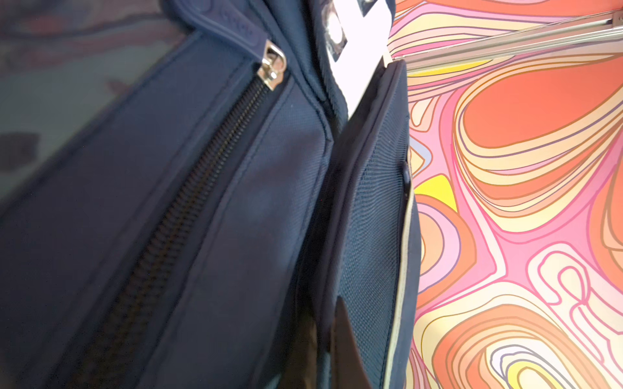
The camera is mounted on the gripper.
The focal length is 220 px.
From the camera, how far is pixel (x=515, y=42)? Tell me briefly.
The camera sees pixel (x=515, y=42) at a depth of 50.0 cm.
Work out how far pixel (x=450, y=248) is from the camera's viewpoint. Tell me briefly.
In this image, the depth of pixel (x=450, y=248) is roughly 54.9 cm.
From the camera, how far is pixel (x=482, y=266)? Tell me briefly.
The distance between the lens and pixel (x=482, y=266) is 51.0 cm.
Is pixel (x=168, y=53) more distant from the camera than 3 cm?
Yes.
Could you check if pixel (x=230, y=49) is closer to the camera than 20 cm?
Yes.
